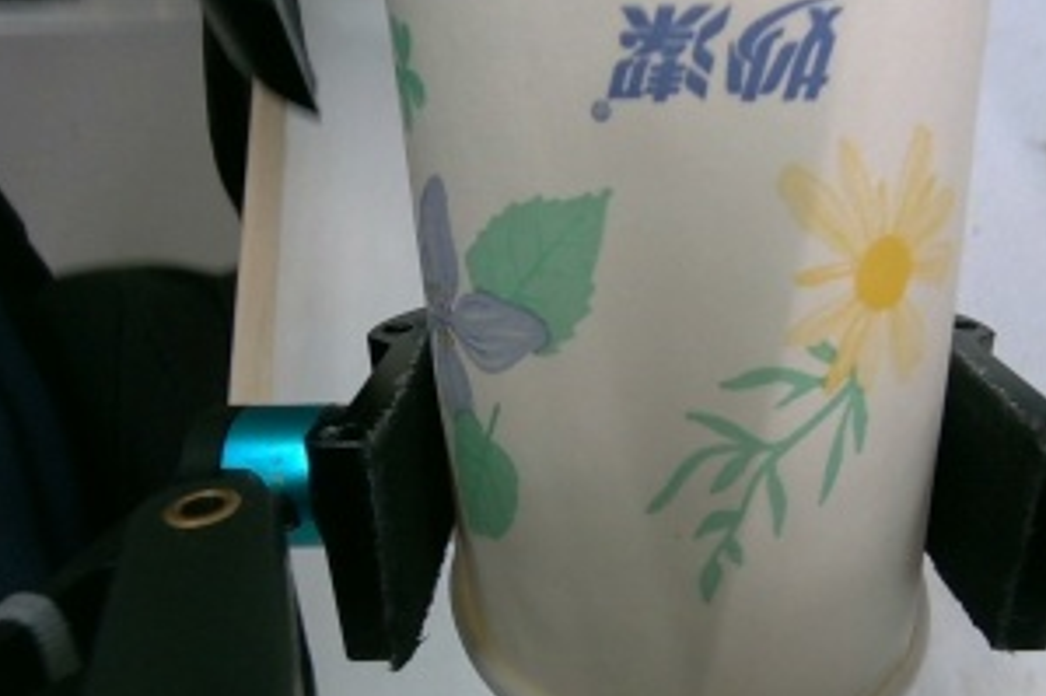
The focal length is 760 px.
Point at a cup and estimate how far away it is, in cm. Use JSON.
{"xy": [694, 334], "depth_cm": 6.9}
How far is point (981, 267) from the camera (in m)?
0.235
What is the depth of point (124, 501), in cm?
28.6
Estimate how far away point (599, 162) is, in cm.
6.5
